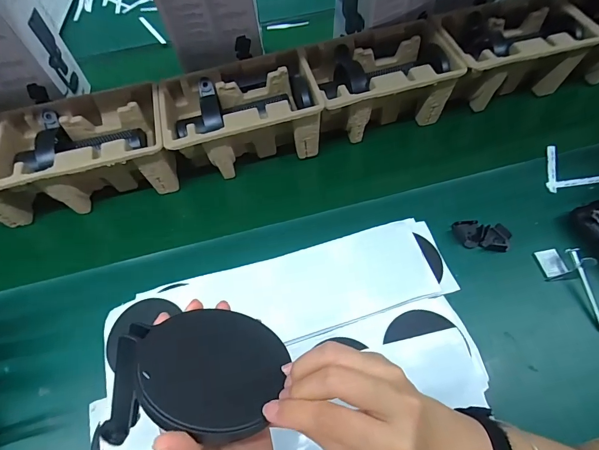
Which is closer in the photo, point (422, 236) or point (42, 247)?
point (422, 236)

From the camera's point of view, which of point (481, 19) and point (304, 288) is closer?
point (304, 288)

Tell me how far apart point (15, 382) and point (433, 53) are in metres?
0.74

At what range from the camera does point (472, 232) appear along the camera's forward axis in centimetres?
48.7

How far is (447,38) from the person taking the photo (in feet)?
1.83

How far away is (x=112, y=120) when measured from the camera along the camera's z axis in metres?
0.55

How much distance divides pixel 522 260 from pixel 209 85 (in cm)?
51.1

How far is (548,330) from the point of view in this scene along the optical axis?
0.42 meters

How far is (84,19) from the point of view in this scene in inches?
33.12

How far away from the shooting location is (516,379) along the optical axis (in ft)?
1.35

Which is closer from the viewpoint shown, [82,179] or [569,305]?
[569,305]

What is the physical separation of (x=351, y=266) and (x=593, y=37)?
1.786ft

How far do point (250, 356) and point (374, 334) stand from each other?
210 millimetres

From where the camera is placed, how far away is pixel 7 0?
1.665 feet

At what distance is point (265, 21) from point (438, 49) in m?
0.42

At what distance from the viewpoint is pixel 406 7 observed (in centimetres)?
60.2

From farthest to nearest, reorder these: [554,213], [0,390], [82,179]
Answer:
1. [82,179]
2. [554,213]
3. [0,390]

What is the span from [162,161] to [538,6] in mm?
651

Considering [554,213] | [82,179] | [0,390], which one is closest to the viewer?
[0,390]

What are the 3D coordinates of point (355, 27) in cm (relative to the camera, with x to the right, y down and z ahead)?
(9.6, -34.2, 61.0)

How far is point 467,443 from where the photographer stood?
256 millimetres

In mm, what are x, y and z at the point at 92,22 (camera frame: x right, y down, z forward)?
(-490, -478, 834)

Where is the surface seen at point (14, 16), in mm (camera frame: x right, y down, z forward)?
(-417, -306, 516)
